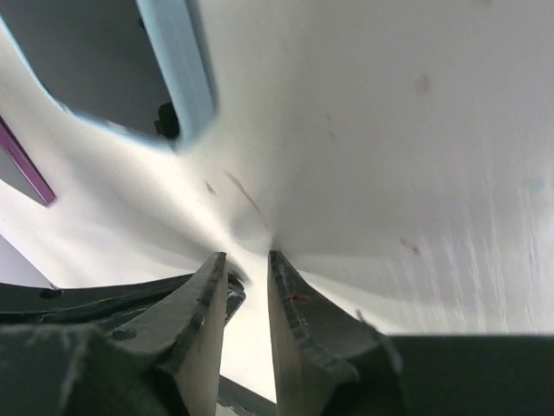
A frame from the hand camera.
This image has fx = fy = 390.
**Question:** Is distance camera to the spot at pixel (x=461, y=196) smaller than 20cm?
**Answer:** Yes.

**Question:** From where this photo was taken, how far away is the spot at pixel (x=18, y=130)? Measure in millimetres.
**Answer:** 210mm.

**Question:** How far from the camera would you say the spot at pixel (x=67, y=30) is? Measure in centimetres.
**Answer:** 10.0cm.

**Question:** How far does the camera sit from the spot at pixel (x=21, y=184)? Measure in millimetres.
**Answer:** 258mm.

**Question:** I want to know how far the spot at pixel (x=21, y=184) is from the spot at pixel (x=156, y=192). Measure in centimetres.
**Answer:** 15.3cm.

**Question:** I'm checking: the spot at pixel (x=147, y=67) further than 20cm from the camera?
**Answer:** No.

